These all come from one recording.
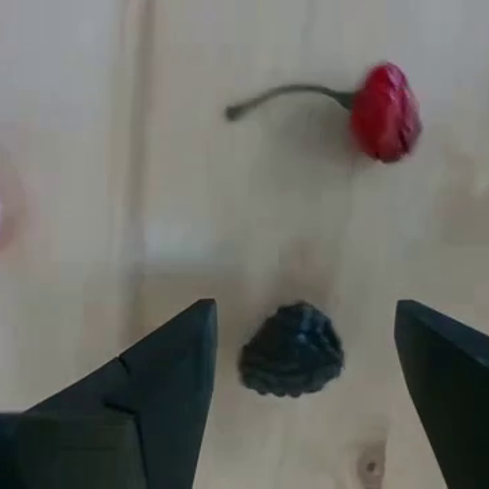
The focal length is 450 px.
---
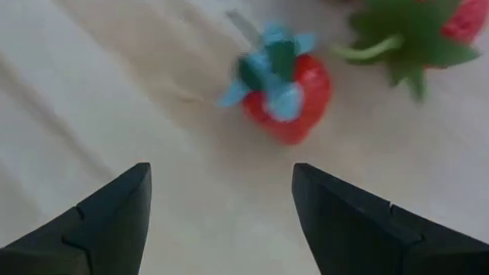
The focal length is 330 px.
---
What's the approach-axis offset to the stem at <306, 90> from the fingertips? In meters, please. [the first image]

0.034 meters

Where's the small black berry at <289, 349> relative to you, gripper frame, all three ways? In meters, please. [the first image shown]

left: 0.007 meters, down: 0.006 meters and back: 0.004 meters

